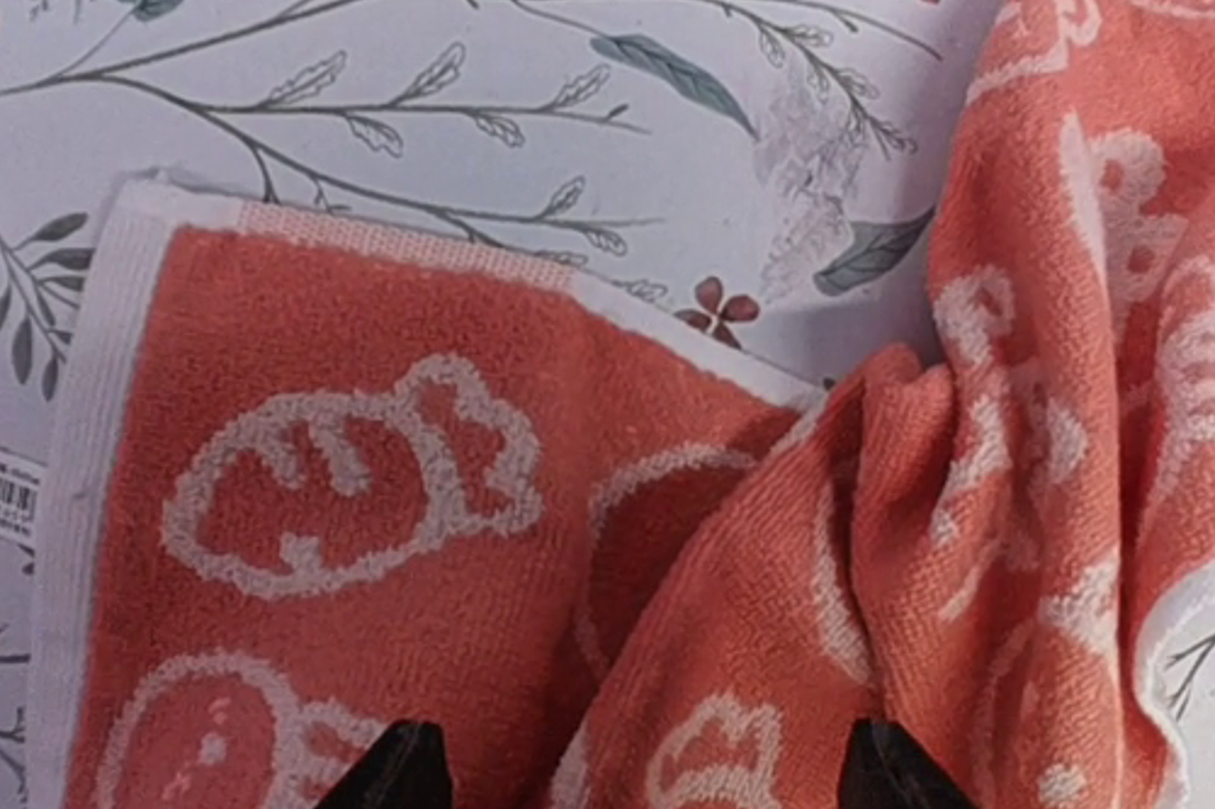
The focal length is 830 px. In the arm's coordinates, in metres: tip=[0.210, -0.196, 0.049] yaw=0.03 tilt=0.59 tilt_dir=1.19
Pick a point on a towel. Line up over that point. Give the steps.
Towel: pixel (385, 474)
Spot straight below the gripper: (612, 712)
Offset right in the image ≈ -0.033 m
Offset up in the image ≈ 0.034 m
Image right, in the arm's axes = (cos(yaw), sin(yaw)) = (cos(0.03), sin(0.03)) = (1.000, 0.030)
Image up, in the arm's axes = (-sin(yaw), cos(yaw)) = (-0.030, 1.000)
Move = offset right × image right + offset up × image up = -0.033 × (1.000, 0.030) + 0.034 × (-0.030, 1.000) = (-0.034, 0.033) m
New position = tip + move = (0.210, -0.196) + (-0.034, 0.033) = (0.176, -0.163) m
Length of the move = √((-0.034)² + 0.033²) = 0.047 m
Lined up before the move (within 0.02 m)? 0.047 ≥ 0.02, so no
